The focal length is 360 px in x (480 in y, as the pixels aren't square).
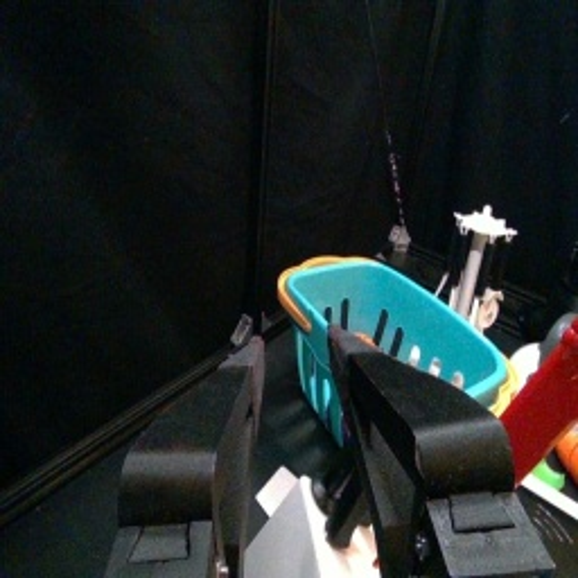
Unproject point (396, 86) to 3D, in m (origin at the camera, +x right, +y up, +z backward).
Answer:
(0.244, 0.353, -0.809)

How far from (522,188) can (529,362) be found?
1.676 feet

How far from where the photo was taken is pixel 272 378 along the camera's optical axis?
1.615ft

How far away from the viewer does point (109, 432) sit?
1.233ft

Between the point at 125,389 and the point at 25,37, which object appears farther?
the point at 125,389

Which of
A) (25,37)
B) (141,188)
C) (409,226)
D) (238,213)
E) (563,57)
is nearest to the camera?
(25,37)

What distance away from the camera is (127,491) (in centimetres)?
6.9

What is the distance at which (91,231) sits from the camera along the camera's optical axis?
0.336 metres

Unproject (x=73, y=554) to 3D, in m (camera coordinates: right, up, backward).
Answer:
(-0.183, -0.166, -0.296)

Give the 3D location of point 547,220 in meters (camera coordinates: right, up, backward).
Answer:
(0.623, 0.130, -0.847)

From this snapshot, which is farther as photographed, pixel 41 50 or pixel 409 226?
pixel 409 226

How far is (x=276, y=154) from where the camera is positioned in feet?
1.747

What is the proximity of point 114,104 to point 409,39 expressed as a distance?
72.3cm

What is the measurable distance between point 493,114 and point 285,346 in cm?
72.8

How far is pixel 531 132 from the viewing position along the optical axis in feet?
2.747

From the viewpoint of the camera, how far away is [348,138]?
69.1cm

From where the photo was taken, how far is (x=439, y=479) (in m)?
0.071

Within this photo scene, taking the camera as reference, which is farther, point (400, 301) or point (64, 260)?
point (400, 301)

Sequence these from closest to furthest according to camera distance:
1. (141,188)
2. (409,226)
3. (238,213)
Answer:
1. (141,188)
2. (238,213)
3. (409,226)

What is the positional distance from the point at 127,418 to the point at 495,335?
26.06 inches

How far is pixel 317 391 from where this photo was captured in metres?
0.431

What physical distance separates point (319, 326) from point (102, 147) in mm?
247

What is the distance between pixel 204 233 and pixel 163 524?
39.4 cm
